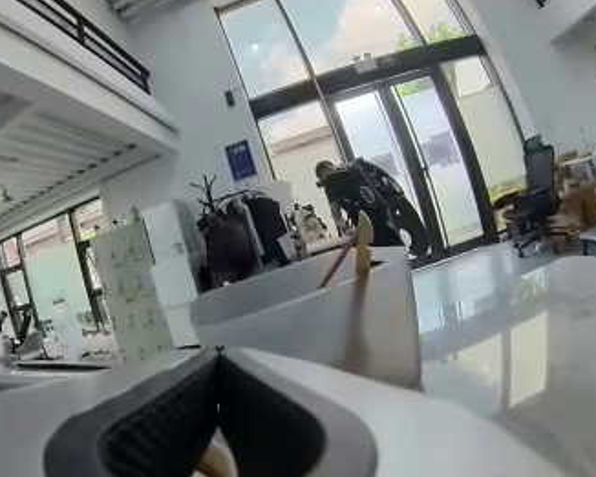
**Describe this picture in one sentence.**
A tilted view across a pale, glossy tabletop shows a translucent bin with wooden-looking handles sticking out, while a person in dark clothing bends over near tall glass doors in a bright, high-ceilinged room.

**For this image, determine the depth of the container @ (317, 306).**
37cm

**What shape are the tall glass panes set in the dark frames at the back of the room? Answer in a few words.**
Rectangular

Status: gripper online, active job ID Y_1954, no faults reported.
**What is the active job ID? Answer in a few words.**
Y_1954

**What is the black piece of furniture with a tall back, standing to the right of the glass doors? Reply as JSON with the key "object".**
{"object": "office chair"}

